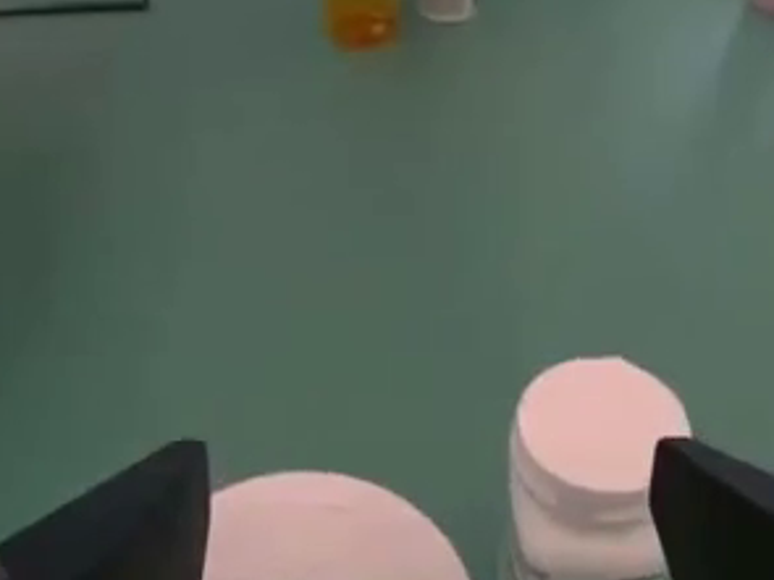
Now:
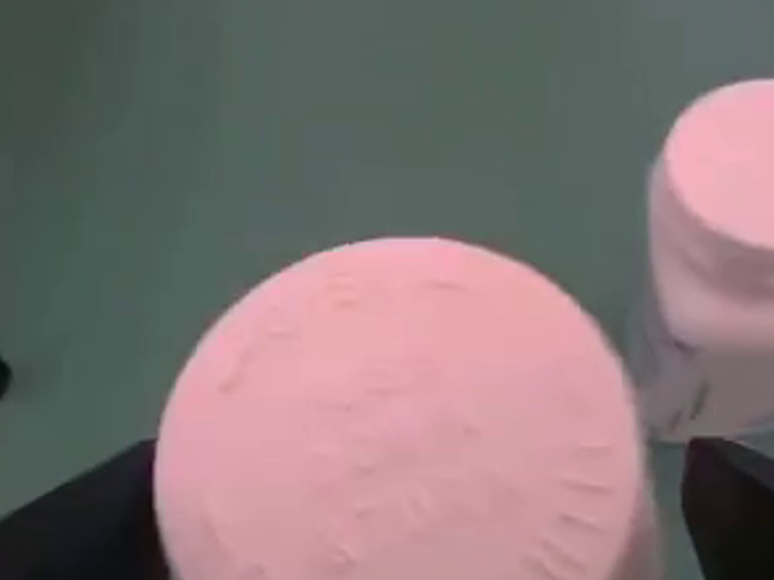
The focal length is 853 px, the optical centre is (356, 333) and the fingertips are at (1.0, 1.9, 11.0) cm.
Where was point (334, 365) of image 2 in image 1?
[245, 567]
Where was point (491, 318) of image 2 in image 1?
[365, 535]
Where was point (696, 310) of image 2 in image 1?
[545, 542]
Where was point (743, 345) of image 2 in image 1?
[583, 571]
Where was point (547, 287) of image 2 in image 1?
[406, 512]
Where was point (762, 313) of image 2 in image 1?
[595, 545]
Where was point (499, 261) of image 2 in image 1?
[378, 491]
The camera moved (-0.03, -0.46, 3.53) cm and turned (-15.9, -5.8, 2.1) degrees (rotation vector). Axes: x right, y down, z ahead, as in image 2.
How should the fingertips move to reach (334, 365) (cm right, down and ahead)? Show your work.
In image 1: (245, 567)
Lens distortion: small
Without the rotation = (245, 567) rotated by (15.9, 5.8, -2.1) degrees = (339, 326)
Parallax in y = 326 − 365 = -39 px
Pixels from centre = 326 − 333 = -7 px
Depth = (focal length × move down − pixels from centre × move ahead) / parallax = (853 × (-0.46) − (-7) × 3.53) / (-39) = (-392.38 − (-24.71)) / (-39) = -367.67 / (-39) = 9.4 cm
Right of the camera = (x − centre x) × depth / focal length = (334 − 356) × 9.4 / 853 = -0.2 cm
Down from the camera = (y − centre y) × depth / focal length = (365 − 333) × 9.4 / 853 = 0.4 cm
Offset = (right, down, depth) − fingertips = (-0.2, 0.4, 9.4) − (1.0, 1.9, 11.0) = (-1.2, -1.5, -1.6) cm
Between the fingers? no
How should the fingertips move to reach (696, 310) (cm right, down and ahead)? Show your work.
In image 1: (545, 542)
Lens distortion: small
Without the rotation = (545, 542) rotated by (15.9, 5.8, -2.1) degrees = (635, 295)
Parallax in x = 635 − 696 = -61 px
Pixels from centre = 635 − 356 = 279 px
Depth = (focal length × move right − pixels from centre × move ahead) / parallax = (853 × (-0.03) − 279 × 3.53) / (-61) = (-25.59 − 984.87) / (-61) = -1010.46 / (-61) = 16.6 cm
Right of the camera = (x − centre x) × depth / focal length = (696 − 356) × 16.6 / 853 = 6.6 cm
Down from the camera = (y − centre y) × depth / focal length = (310 − 333) × 16.6 / 853 = -0.4 cm
Offset = (right, down, depth) − fingertips = (6.6, -0.4, 16.6) − (1.0, 1.9, 11.0) = (5.6, -2.3, 5.6) cm
Between the fingers? no
